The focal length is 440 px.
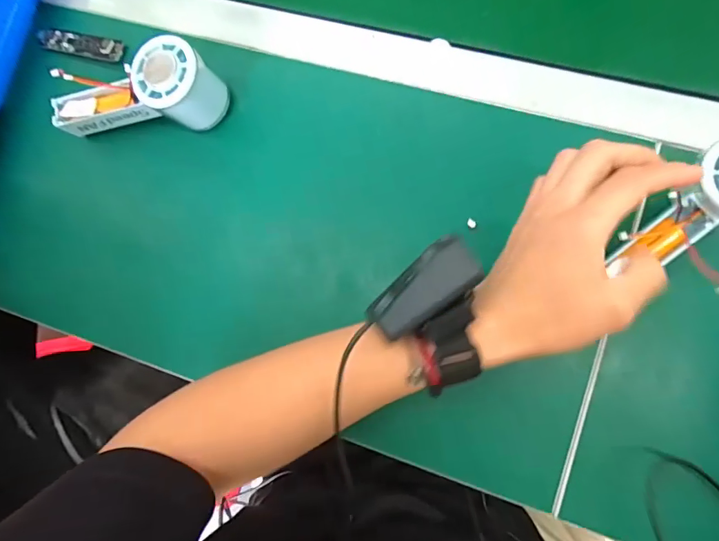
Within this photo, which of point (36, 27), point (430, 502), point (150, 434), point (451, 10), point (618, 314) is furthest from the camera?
point (451, 10)

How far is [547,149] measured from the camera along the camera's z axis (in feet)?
1.15

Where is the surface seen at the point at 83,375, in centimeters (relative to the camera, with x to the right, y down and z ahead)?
(-32.5, 12.4, 51.7)

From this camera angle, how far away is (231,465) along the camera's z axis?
252 mm

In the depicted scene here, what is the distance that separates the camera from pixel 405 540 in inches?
13.27

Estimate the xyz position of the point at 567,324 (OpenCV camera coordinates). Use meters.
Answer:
(0.116, 0.030, 0.244)

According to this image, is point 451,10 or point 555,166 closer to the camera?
point 555,166

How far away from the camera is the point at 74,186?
0.43m

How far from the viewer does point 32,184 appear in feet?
1.38

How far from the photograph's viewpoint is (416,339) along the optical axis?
0.26 m

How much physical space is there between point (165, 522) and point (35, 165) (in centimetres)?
36.7

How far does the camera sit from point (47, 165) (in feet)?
1.39

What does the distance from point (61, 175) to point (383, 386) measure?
0.38 meters

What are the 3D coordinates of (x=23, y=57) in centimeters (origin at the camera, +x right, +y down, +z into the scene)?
(-33.0, -20.9, 43.0)

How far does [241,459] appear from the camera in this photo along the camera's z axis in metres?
0.25

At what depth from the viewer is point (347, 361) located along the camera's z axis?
0.26 metres

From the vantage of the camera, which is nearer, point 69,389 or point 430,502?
point 430,502

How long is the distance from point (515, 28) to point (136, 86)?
3.157 ft

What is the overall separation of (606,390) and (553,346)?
0.419 feet

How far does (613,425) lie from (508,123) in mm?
249

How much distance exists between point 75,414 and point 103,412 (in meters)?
0.03

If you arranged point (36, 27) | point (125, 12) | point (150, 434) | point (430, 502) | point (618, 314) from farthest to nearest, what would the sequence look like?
point (125, 12) → point (36, 27) → point (430, 502) → point (150, 434) → point (618, 314)

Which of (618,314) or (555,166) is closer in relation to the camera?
(618,314)
